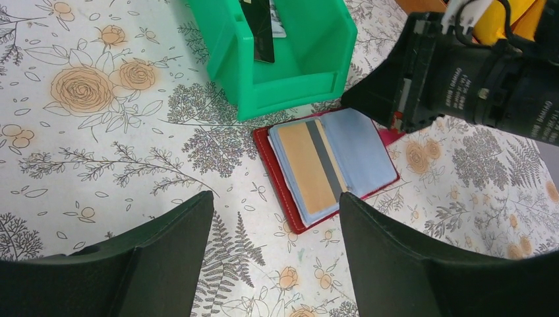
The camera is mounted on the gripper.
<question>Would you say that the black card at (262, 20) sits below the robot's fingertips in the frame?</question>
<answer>No.</answer>
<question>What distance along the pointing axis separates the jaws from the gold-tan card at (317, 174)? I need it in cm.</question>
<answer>I'd say 8.5 cm.</answer>
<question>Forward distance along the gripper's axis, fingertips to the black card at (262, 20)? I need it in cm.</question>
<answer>Still 23.2 cm.</answer>
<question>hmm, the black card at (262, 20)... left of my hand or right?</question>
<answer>Easy: left.</answer>
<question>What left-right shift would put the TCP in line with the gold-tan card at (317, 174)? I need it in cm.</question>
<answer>It's 3.7 cm right.</answer>
